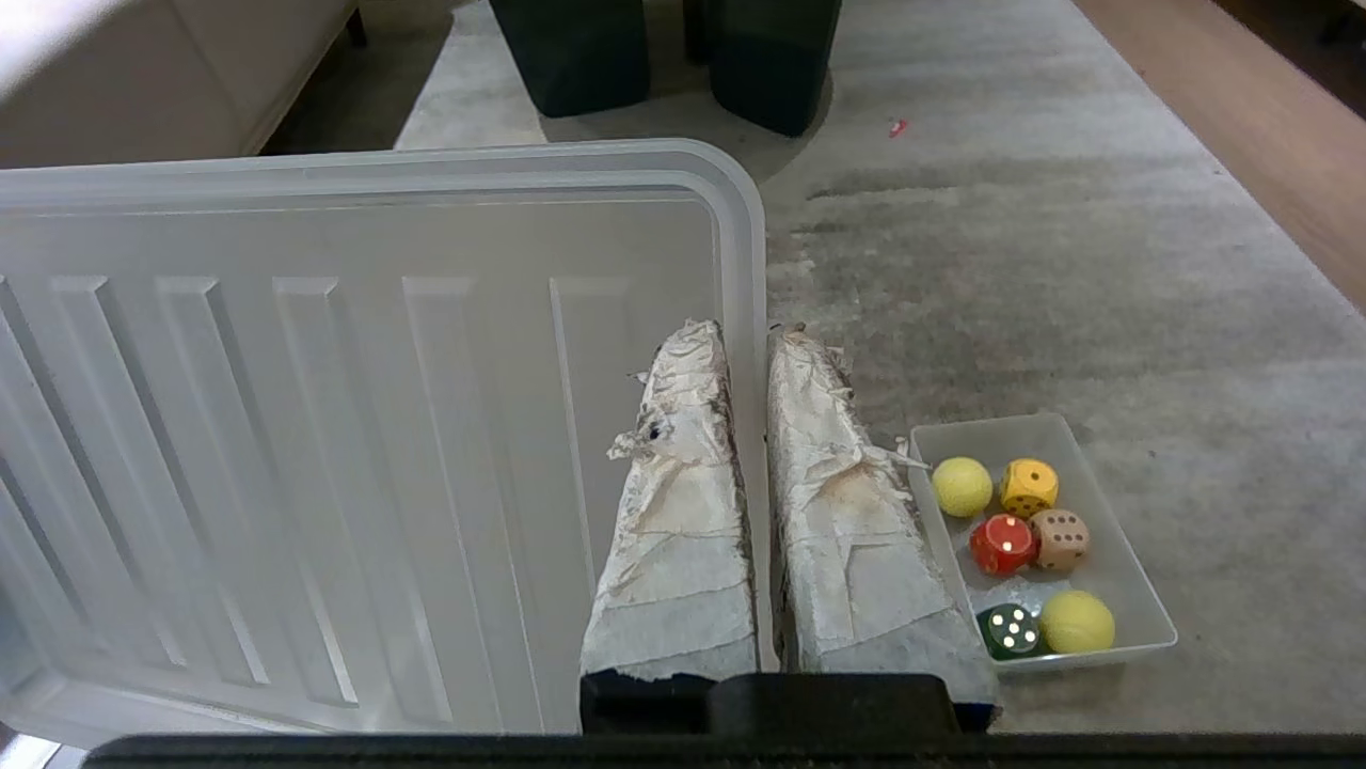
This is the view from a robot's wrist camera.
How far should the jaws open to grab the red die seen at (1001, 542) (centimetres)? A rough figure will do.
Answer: 7cm
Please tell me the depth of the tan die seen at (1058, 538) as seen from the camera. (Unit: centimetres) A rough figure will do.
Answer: 72cm
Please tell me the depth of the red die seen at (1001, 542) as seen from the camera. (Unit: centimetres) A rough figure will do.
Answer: 72cm
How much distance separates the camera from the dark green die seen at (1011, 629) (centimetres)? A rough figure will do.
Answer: 67cm
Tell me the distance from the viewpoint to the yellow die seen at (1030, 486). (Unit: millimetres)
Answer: 760mm
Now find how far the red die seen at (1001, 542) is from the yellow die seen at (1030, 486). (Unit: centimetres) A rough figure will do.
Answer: 8cm
